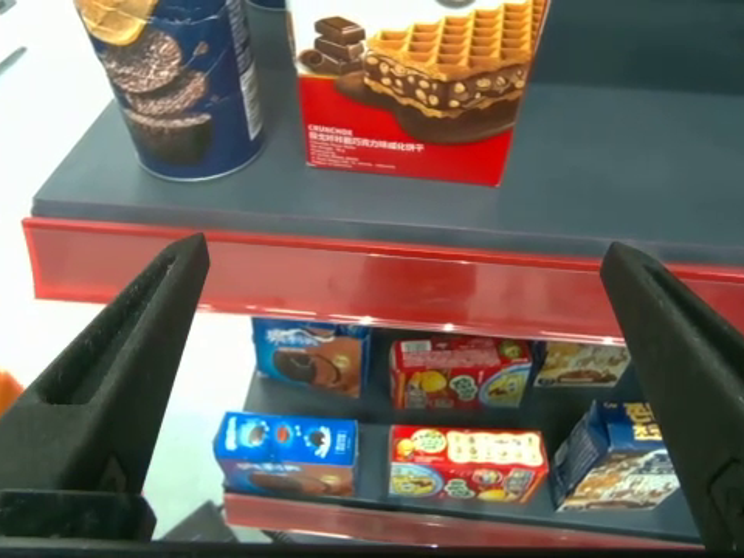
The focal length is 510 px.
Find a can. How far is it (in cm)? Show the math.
Pixel: (172, 44)
Opposite edges: (115, 93), (254, 75)
Size in the image = √((254 − 115)² + (93 − 75)²) = 140 px
Physical size ≈ 5.9 cm
Distance = focal length × physical size ÷ size in the image = 510 × 5.9 ÷ 140 = 21.5 cm
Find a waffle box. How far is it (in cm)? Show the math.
Pixel: (414, 67)
Opposite edges: (299, 93), (523, 93)
Size in the image = 523 − 299 = 224 px
Physical size ≈ 9.3 cm
Distance = focal length × physical size ÷ size in the image = 510 × 9.3 ÷ 224 = 21.2 cm
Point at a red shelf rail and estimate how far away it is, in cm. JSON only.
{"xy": [383, 284], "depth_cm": 22.3}
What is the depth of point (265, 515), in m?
0.536
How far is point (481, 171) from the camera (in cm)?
23.3
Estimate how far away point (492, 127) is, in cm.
21.6
